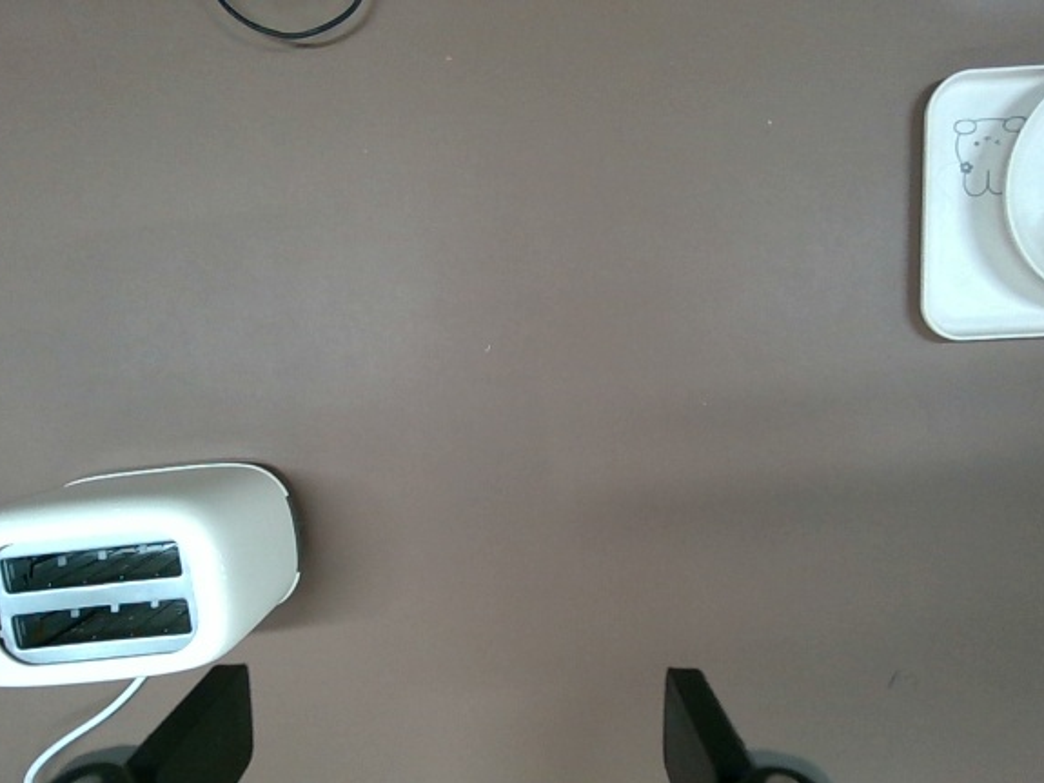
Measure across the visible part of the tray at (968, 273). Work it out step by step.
Physical size ≈ 22.3 cm
Edge pixels: (998, 69), (998, 336)
Size in the image = 336 - 69 = 267 px
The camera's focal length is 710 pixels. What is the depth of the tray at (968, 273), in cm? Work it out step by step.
Distance = focal length · physical size / size in the image = 710 · 22.3 / 267 = 59.3 cm
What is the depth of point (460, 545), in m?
0.645
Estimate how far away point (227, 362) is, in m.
0.629
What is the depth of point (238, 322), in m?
0.625
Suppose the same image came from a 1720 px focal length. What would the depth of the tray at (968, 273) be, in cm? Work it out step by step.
Distance = focal length · physical size / size in the image = 1720 · 22.3 / 267 = 143.7 cm
